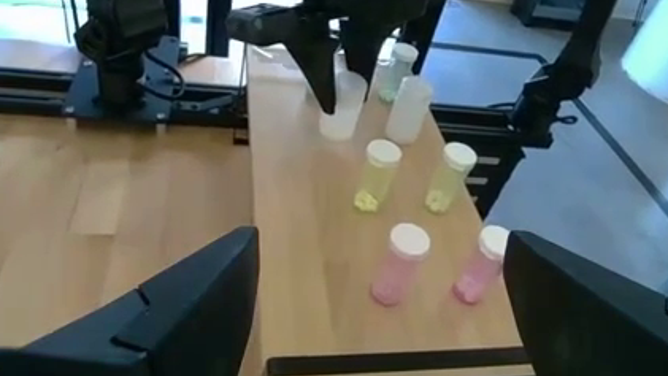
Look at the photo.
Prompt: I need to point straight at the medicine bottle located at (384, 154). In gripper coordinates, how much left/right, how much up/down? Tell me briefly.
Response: Move 1.0 inches right and 2.7 inches down.

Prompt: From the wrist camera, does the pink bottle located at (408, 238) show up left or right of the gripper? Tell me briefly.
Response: Hmm, right.

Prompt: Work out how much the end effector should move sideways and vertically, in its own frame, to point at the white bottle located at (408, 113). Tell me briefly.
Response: Shift 2.2 inches right and 2.5 inches down.

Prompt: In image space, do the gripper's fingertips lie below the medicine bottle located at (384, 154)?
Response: Yes.

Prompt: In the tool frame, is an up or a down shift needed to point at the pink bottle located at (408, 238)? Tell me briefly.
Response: Move down.

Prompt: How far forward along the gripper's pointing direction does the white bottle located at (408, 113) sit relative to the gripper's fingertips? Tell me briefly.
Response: Estimated 14.8 inches.

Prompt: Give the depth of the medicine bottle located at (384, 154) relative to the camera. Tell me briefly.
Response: That's 15.4 inches.

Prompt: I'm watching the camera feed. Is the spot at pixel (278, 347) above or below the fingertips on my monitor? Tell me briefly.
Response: In the photo, the spot at pixel (278, 347) is below the fingertips.

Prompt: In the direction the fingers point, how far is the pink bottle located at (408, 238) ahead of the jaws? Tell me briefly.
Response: Something like 7.8 inches.

